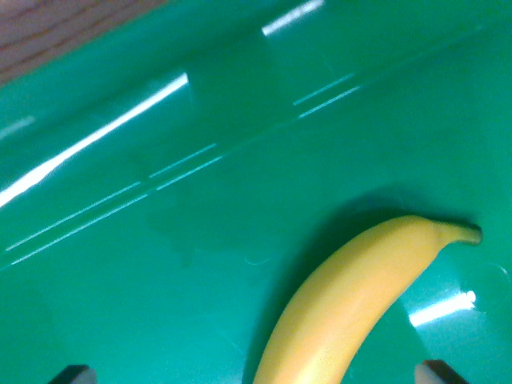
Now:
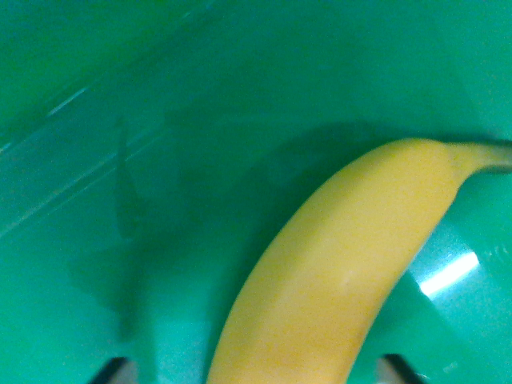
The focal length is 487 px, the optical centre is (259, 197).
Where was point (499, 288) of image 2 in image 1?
[460, 323]
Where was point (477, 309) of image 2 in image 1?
[443, 335]
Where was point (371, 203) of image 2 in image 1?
[381, 257]
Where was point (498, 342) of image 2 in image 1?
[454, 360]
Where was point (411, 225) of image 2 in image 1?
[403, 273]
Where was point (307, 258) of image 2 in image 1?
[337, 284]
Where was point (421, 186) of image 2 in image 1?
[413, 250]
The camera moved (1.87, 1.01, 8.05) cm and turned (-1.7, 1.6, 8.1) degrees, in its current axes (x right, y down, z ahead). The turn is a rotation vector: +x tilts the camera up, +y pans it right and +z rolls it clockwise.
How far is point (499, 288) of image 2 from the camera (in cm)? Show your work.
Same point in image 1: (460, 323)
Lens distortion: small
Corrected for the turn = (460, 323) rotated by (1.7, -1.6, -8.1) degrees = (457, 278)
Shift in x = 457 - 499 = -42 px
Pixels from centre = 457 - 259 = 198 px
Depth = (focal length * move right - pixels from centre * move ahead) / shift = (487 * 1.87 - 198 * 8.05) / (-42) = (910.69 - 1593.9) / (-42) = -683.21 / (-42) = 16.3 cm
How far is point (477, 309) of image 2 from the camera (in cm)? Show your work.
Same point in image 1: (443, 335)
Lens distortion: small
Corrected for the turn = (443, 335) rotated by (1.7, -1.6, -8.1) degrees = (443, 292)
Shift in x = 443 - 477 = -34 px
Pixels from centre = 443 - 259 = 184 px
Depth = (focal length * move right - pixels from centre * move ahead) / shift = (487 * 1.87 - 184 * 8.05) / (-34) = (910.69 - 1481.2) / (-34) = -570.51 / (-34) = 16.8 cm
